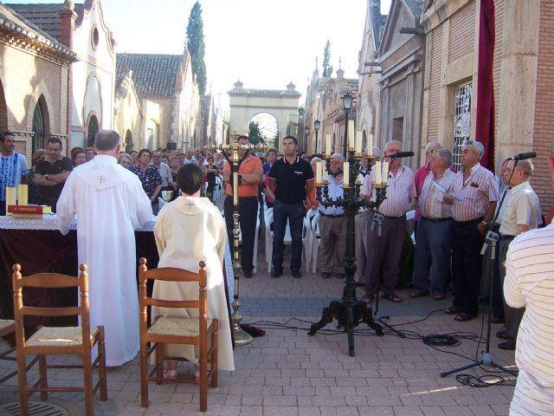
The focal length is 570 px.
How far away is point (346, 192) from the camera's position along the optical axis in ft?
18.9

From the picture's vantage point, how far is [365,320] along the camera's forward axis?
5.92 metres

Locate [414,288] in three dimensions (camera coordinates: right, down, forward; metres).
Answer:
(2.04, 1.19, 8.41)

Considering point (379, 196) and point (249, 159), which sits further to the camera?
point (249, 159)

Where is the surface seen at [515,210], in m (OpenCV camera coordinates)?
(2.54, 0.02, 6.03)

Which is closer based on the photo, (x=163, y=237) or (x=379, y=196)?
(x=163, y=237)

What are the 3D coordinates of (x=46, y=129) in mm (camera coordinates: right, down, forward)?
(-6779, -2302, 16641)

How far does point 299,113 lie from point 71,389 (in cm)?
5953

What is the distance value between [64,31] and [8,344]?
47.9 feet

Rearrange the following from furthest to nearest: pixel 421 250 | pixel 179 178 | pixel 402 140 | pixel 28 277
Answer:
pixel 402 140
pixel 421 250
pixel 179 178
pixel 28 277

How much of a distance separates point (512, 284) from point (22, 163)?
805 cm

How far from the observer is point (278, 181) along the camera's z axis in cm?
874

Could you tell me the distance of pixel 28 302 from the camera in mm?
5707

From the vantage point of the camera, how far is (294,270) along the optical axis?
895 centimetres

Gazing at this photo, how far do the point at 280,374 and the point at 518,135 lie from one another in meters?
5.30

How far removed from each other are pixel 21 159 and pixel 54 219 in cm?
370

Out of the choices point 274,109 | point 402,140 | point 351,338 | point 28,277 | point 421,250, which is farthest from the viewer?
point 274,109

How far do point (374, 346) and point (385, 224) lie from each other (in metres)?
2.09

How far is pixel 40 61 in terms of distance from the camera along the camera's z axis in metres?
15.8

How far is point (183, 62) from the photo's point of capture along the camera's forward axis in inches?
1556

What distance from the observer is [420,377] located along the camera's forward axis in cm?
497

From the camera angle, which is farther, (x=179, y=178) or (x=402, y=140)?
(x=402, y=140)

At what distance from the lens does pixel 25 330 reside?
5.71 m
